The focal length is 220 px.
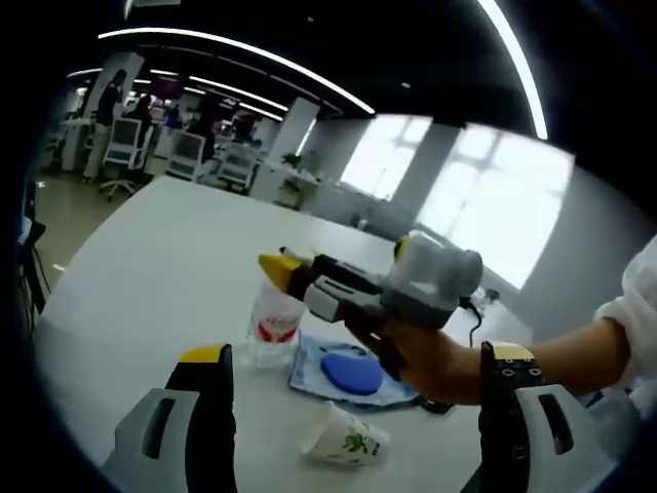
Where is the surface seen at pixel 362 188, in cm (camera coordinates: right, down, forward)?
(24.0, -121.0, 395.0)

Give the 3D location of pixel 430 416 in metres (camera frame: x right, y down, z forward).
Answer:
(0.137, 0.278, 0.277)

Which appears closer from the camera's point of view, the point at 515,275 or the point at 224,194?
the point at 224,194

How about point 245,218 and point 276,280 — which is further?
point 245,218

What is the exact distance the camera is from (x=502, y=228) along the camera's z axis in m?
2.082

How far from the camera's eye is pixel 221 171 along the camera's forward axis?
2386 millimetres

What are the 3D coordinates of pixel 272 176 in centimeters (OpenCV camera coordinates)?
(-109.2, -108.8, 280.7)

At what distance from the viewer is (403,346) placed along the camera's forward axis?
17.0 centimetres

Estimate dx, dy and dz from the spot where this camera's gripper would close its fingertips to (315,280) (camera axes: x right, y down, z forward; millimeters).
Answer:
(-26, -27, 57)

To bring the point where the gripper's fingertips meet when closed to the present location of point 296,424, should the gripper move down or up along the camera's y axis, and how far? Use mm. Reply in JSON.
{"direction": "down", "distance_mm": 153}

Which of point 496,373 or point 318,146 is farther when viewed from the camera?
point 318,146

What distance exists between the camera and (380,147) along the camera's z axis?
379.7cm

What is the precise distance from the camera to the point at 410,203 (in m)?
3.126

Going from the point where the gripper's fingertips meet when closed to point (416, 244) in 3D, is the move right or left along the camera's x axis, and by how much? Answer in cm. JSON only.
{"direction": "right", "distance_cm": 5.4}

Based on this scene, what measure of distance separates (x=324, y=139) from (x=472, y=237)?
184.65 inches

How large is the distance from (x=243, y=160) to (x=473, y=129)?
3.273 m

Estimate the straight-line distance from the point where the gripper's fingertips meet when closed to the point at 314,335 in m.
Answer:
0.265

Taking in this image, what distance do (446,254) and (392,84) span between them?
166.64 inches

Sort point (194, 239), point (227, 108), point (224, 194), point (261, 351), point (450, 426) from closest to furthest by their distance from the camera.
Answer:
point (261, 351)
point (450, 426)
point (194, 239)
point (224, 194)
point (227, 108)

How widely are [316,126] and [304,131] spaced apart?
1020 mm

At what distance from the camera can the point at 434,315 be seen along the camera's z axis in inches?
6.44

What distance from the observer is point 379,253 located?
1.086 metres

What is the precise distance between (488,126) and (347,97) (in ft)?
8.478

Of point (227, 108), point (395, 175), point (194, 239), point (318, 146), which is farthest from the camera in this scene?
point (318, 146)

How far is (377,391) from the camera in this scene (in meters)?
0.292

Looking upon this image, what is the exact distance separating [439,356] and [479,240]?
2.593 metres

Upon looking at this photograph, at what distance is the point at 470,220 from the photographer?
7.884 ft
